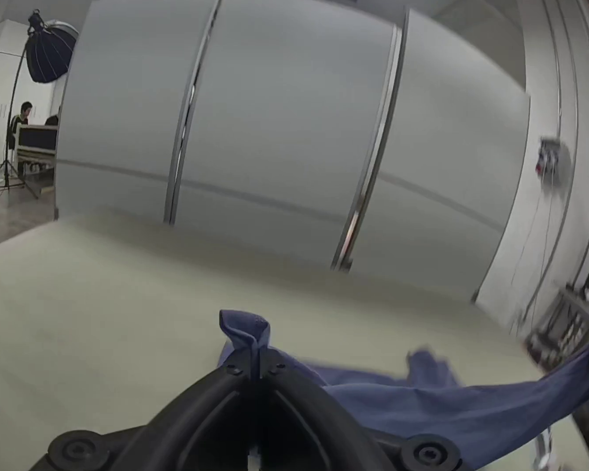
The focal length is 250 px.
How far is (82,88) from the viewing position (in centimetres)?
99.9

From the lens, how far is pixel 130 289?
0.493m

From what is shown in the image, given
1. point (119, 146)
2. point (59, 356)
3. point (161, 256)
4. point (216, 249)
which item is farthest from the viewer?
point (119, 146)

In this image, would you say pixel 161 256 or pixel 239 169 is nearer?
pixel 161 256

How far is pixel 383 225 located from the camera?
54.36 inches

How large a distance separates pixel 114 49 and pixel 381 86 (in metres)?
1.564

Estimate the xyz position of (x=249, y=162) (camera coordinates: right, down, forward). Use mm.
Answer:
(-227, -383, 1250)

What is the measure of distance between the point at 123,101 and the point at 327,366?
158.9 centimetres

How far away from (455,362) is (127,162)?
1747 millimetres

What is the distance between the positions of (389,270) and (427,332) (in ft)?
2.523

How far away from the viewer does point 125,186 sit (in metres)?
1.223

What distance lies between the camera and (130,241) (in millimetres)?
706

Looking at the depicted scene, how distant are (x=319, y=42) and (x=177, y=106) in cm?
83.7

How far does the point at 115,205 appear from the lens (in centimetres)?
125.0

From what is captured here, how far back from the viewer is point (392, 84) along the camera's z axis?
116.2cm

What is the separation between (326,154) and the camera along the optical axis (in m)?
1.261

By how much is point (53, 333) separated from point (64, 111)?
5.377ft

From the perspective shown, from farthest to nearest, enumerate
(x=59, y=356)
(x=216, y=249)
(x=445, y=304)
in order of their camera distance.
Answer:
(x=445, y=304)
(x=216, y=249)
(x=59, y=356)

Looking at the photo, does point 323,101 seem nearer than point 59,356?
No

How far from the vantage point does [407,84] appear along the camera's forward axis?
1153 millimetres

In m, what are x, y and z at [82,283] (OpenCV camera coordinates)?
(-0.495, 0.112, 0.434)

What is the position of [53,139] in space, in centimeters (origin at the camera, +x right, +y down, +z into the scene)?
(-294.1, -127.3, 195.4)

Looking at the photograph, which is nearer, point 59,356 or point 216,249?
point 59,356
